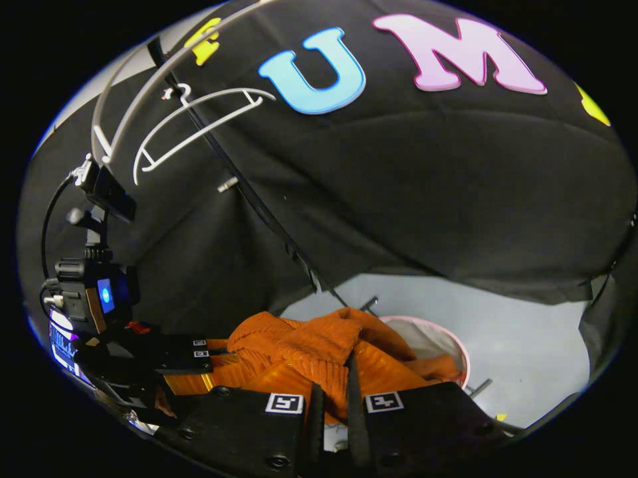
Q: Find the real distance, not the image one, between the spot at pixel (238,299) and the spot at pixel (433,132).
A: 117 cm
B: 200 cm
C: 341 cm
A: A
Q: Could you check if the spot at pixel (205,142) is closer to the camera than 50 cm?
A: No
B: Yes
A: A
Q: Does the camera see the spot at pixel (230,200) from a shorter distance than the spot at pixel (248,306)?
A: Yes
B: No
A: A
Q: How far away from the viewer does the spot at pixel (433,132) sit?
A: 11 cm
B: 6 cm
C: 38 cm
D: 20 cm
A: C
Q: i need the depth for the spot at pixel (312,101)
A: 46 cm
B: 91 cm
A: A
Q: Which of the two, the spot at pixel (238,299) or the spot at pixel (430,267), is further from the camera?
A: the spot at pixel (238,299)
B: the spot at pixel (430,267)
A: A
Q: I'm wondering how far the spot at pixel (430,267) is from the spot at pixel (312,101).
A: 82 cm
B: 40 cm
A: A
